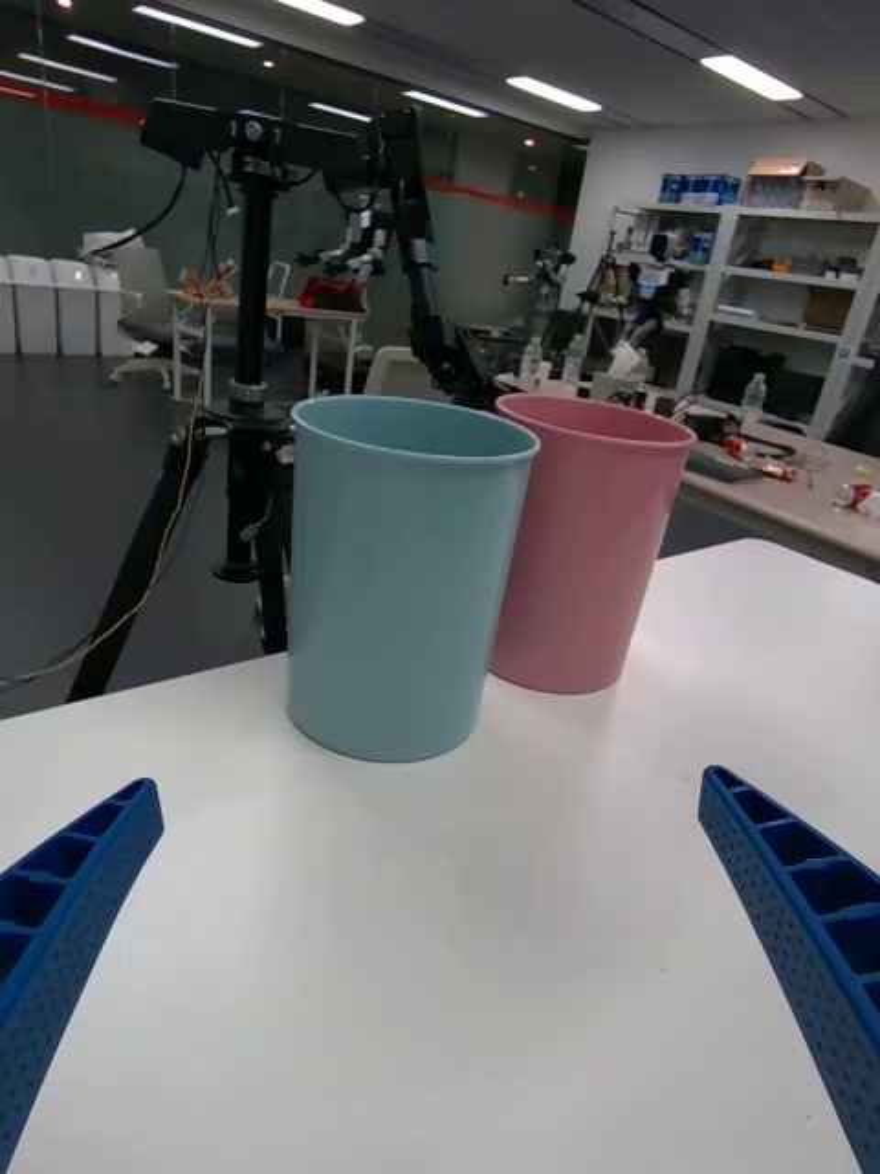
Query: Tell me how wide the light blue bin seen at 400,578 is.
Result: 14.4 cm
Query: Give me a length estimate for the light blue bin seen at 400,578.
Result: 26.8 cm
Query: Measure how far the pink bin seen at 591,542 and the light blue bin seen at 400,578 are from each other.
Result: 18.5 cm
